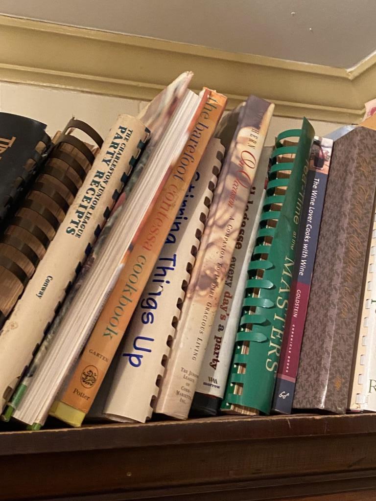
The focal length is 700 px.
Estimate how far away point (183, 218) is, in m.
0.542
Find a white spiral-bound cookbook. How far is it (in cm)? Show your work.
Pixel: (161, 303)
Edges: (121, 421), (219, 140)
Size in the image = √((219 - 121)² + (421 - 140)²) = 298 px
Actual size ≈ 21.5 cm
Distance from the camera = focal length · actual size / size in the image = 700 · 21.5 / 298 = 50.5 cm
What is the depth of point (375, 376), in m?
0.523
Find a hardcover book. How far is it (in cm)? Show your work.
Pixel: (140, 257)
Edges: (67, 422), (213, 91)
Size in the image = √((213 - 67)² + (422 - 91)²) = 362 px
Actual size ≈ 26.2 cm
Distance from the camera = focal length · actual size / size in the image = 700 · 26.2 / 362 = 50.7 cm
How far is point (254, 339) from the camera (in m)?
0.519
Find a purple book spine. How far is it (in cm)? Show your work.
Pixel: (301, 275)
Edges: (282, 413), (324, 139)
Size in the image = √((324 - 282)² + (413 - 139)²) = 277 px
Actual size ≈ 22.1 cm
Distance from the camera = focal length · actual size / size in the image = 700 · 22.1 / 277 = 55.8 cm
